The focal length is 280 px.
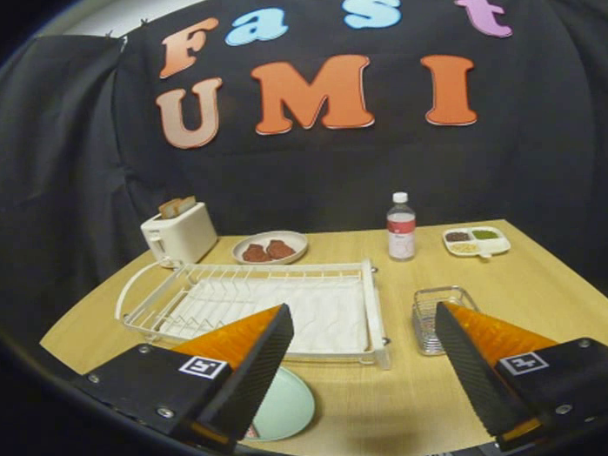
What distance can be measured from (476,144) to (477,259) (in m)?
0.393

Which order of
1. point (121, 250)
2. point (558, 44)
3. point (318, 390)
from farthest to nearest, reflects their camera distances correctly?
1. point (121, 250)
2. point (558, 44)
3. point (318, 390)

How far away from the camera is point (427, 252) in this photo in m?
0.616

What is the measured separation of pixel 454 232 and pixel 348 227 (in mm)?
321

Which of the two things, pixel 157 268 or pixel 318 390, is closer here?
pixel 318 390

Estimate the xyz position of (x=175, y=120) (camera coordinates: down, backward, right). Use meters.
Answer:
(-0.432, -0.901, -0.490)

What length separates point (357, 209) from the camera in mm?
832

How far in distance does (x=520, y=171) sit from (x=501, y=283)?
17.97 inches

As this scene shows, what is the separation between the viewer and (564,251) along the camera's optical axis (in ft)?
2.170

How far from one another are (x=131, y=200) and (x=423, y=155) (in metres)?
1.136

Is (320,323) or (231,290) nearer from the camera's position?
(320,323)

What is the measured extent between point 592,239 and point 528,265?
1.692ft

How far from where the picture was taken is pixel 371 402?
0.277m

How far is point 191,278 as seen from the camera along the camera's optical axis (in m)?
0.638

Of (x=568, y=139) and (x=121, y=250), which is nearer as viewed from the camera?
(x=568, y=139)

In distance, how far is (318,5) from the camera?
61.9 centimetres

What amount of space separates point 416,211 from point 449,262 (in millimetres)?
273

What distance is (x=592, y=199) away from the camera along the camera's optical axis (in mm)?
556

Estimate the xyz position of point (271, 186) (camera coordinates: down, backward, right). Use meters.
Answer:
(-0.147, -0.884, -0.104)

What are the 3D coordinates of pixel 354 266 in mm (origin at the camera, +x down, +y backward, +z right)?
(81, -503, 89)

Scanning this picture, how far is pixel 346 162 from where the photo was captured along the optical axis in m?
0.791

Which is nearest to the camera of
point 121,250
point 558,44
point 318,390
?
point 318,390

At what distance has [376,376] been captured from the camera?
0.315 m
